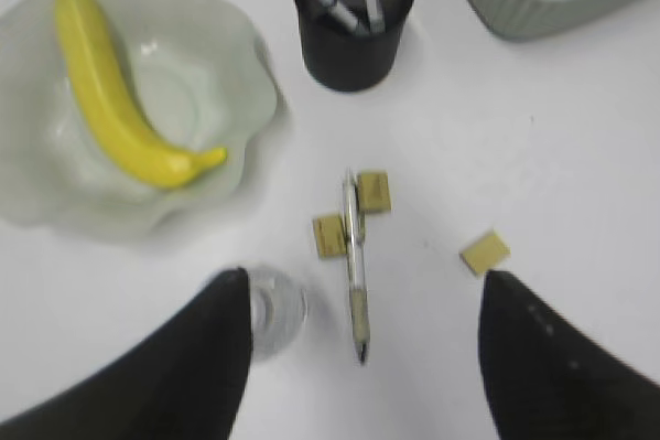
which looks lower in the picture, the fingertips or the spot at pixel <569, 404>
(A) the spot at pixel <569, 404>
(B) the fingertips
A
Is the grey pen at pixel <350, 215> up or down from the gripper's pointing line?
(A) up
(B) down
B
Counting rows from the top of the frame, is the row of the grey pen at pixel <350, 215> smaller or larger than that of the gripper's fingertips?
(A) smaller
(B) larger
A
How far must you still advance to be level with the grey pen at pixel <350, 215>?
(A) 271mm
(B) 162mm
A
